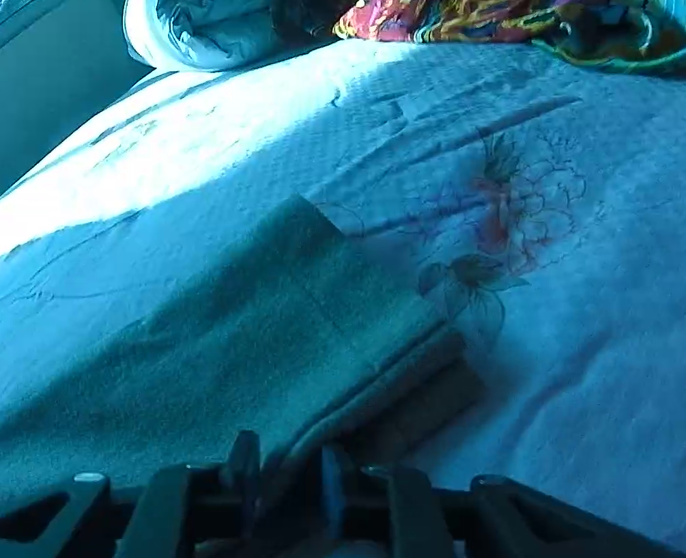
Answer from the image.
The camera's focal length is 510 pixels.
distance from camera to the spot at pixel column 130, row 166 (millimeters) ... 546
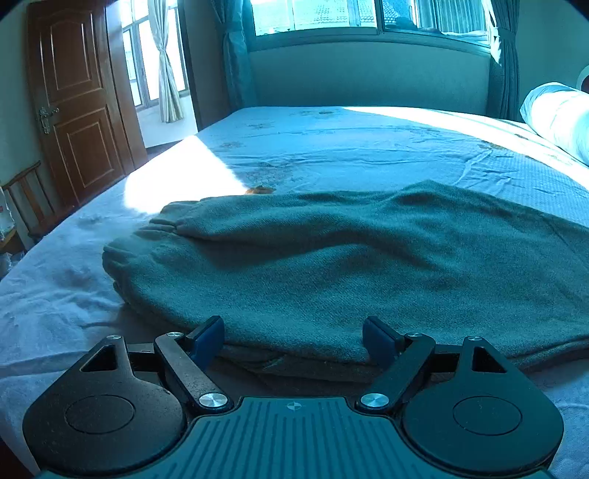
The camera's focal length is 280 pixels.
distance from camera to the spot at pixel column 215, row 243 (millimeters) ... 246
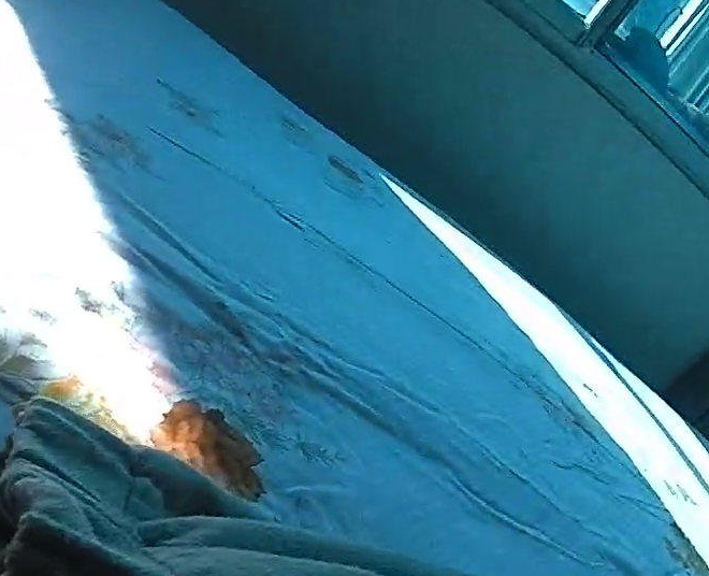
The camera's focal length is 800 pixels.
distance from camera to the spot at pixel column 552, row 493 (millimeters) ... 595
